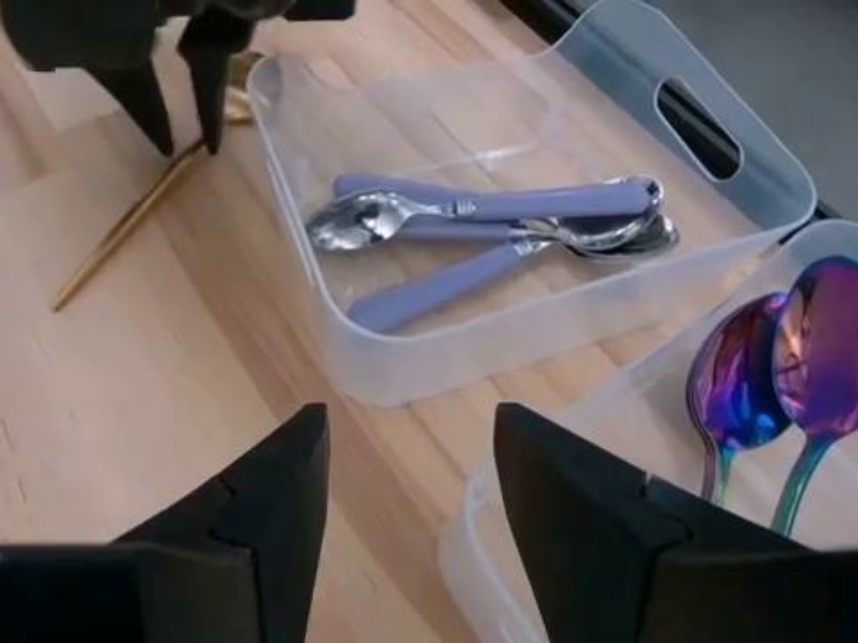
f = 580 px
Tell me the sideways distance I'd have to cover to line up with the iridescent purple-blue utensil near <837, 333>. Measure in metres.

0.158m to the right.

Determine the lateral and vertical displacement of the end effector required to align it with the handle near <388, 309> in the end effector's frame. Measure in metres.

0.001m to the left / 0.030m down.

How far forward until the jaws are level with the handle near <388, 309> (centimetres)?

15.3cm.

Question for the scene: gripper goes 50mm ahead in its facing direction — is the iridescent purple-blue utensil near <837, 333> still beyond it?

Yes.

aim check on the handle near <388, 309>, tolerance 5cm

Yes.

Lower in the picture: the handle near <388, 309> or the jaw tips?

The jaw tips.

